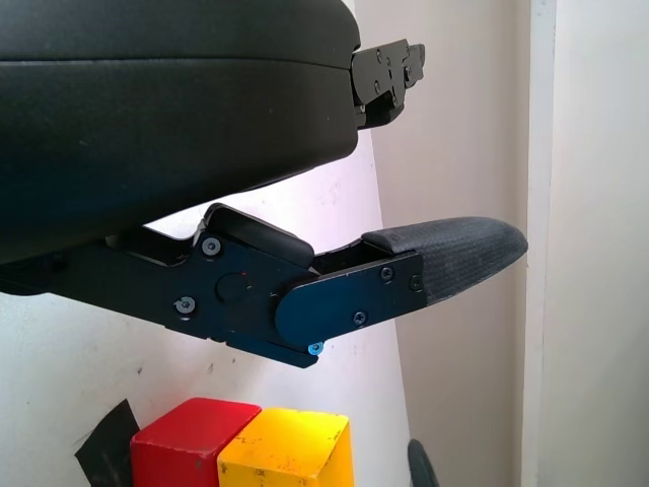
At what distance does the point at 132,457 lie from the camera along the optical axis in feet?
0.516

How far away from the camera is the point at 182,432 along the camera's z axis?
6.33 inches

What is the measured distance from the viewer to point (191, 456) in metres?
0.148

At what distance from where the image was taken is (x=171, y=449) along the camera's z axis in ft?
0.492
